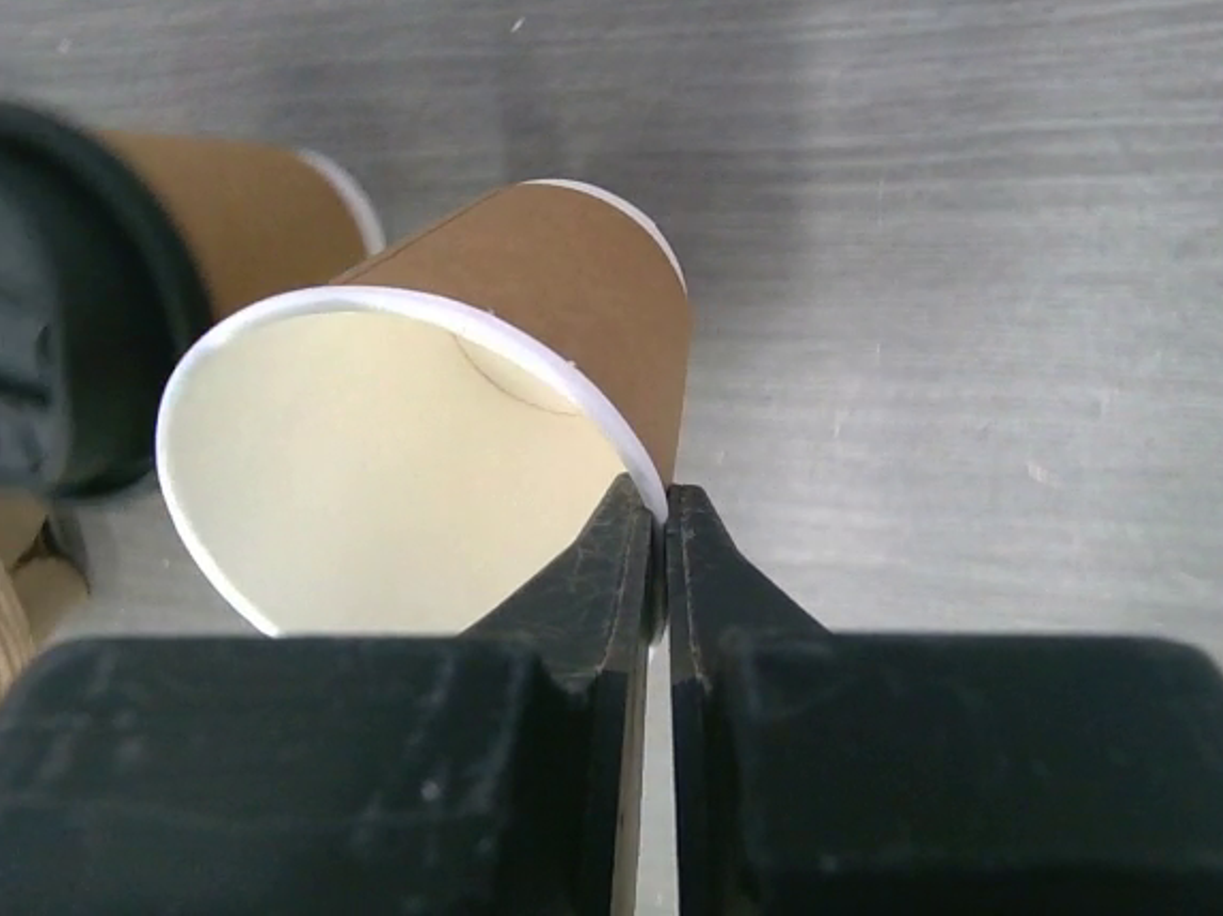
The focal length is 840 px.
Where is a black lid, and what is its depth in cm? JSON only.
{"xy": [99, 306], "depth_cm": 15.8}
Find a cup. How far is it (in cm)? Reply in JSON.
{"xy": [393, 436], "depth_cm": 17.8}
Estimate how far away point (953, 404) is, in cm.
22.3
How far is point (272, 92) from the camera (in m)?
0.25
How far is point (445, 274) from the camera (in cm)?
12.2
